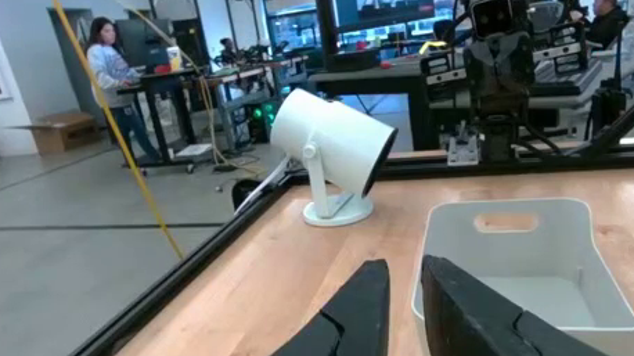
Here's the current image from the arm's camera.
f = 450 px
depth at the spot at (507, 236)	40.3 cm
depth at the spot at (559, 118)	90.5 cm
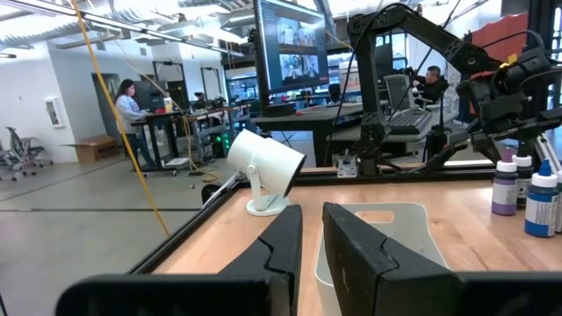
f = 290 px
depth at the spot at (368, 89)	70.5 cm
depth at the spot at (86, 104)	514.1 cm
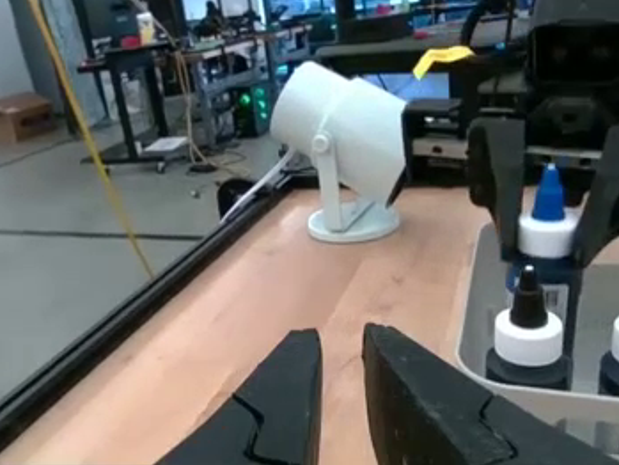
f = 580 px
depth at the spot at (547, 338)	24.9 cm
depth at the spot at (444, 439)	6.6 cm
